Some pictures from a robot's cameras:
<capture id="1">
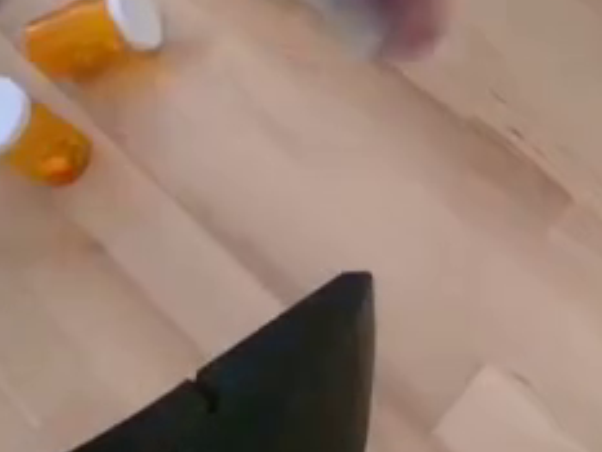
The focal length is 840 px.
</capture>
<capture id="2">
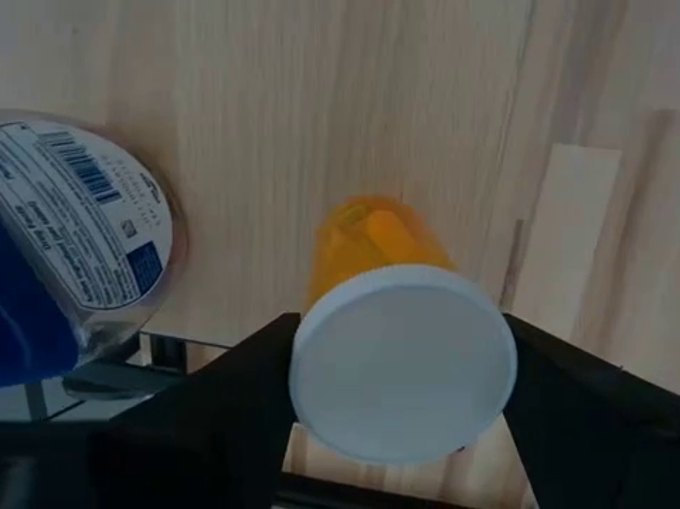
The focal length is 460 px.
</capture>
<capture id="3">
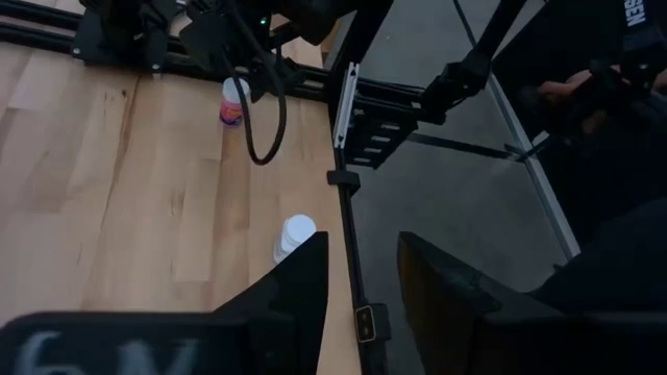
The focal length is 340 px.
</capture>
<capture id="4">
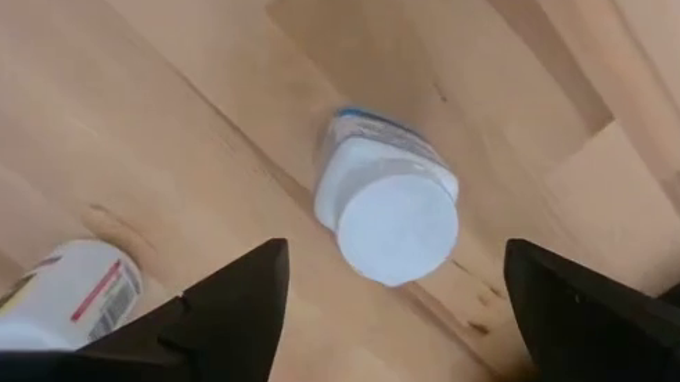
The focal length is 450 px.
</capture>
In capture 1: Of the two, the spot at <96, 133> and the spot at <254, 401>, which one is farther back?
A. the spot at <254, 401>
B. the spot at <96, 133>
B.
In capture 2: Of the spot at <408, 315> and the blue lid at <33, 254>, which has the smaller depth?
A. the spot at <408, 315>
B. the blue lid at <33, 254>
A.
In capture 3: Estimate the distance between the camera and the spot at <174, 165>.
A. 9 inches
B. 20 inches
B.
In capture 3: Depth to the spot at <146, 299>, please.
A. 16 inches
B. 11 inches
A.
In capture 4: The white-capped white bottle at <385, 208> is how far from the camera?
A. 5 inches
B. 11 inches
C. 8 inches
A.
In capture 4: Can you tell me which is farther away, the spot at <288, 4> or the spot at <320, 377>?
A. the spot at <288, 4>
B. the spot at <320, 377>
B.
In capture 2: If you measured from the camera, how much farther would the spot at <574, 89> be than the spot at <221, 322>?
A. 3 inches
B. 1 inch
A.
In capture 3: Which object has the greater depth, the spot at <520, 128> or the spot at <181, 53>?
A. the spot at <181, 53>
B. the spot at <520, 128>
B.
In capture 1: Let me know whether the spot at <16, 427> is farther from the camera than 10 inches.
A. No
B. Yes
B.
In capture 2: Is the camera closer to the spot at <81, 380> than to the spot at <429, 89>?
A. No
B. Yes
A.
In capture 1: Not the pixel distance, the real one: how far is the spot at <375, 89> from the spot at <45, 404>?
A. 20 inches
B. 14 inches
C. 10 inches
C.
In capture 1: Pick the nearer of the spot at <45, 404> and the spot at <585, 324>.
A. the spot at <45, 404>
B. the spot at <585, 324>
B.
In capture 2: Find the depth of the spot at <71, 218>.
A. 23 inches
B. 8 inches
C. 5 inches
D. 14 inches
C.
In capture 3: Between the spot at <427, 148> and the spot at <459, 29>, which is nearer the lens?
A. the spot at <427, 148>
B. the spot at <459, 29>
A.
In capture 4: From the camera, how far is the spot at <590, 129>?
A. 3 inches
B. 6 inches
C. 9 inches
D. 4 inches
C.
